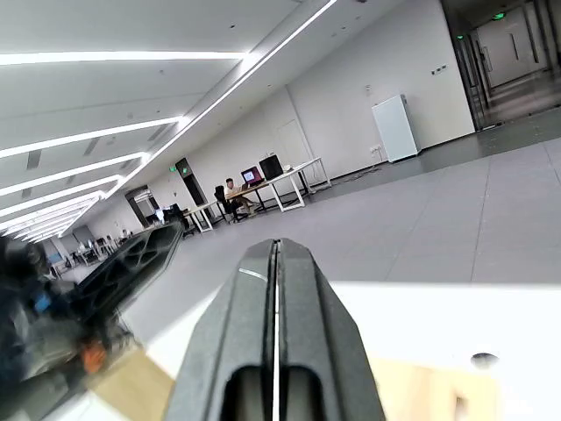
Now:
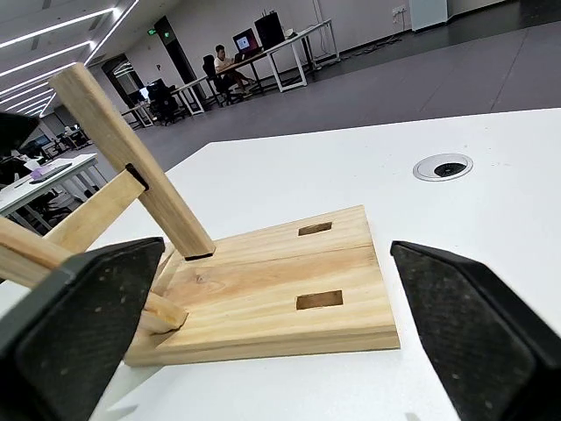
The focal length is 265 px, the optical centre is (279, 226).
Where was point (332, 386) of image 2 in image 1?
out of view
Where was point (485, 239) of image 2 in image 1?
out of view
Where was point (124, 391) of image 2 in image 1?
out of view
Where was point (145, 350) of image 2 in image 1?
out of view
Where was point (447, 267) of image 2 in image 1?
on the gripper
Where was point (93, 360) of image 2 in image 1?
on the gripper
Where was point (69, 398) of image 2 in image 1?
on the gripper
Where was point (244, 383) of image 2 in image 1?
out of view
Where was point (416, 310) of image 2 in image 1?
on the gripper
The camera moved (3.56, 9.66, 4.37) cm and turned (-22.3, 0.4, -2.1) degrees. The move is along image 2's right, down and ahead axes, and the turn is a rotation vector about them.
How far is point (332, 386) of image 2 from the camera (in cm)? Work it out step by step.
In image 1: out of view, so can't triangulate
Depth ≈ 16.6 cm
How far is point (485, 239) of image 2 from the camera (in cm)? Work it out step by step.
In image 1: out of view, so can't triangulate
Depth ≈ 21.0 cm
